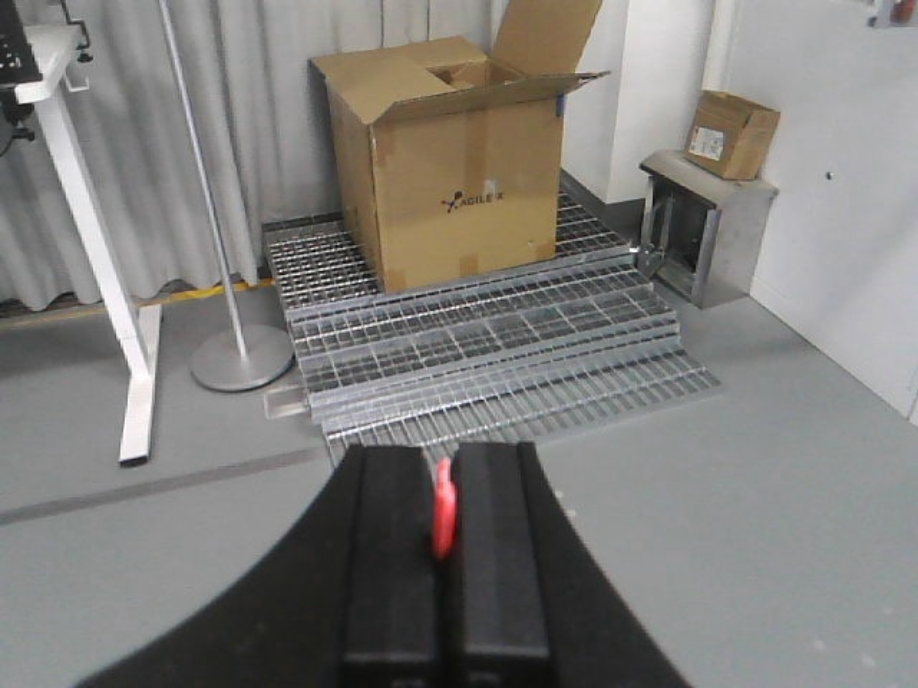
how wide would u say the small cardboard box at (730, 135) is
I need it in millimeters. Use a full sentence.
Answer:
To fit around the small cardboard box at (730, 135), the fingers should spread 210 millimeters.
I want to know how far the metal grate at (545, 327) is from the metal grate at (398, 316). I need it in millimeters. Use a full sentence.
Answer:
Taking depth into account, the metal grate at (545, 327) and the metal grate at (398, 316) are 370 millimeters apart.
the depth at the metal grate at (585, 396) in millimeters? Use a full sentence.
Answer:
In this image, the depth of the metal grate at (585, 396) is roughly 1714 millimeters.
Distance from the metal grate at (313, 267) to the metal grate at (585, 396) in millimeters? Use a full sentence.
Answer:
The direct distance between the metal grate at (585, 396) and the metal grate at (313, 267) works out to 791 millimeters.
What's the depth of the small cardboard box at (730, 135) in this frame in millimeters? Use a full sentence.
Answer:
The camera depth at the small cardboard box at (730, 135) is 1869 millimeters.
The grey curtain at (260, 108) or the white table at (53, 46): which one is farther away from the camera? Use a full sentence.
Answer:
Of the grey curtain at (260, 108) and the white table at (53, 46), the one sitting further away is the grey curtain.
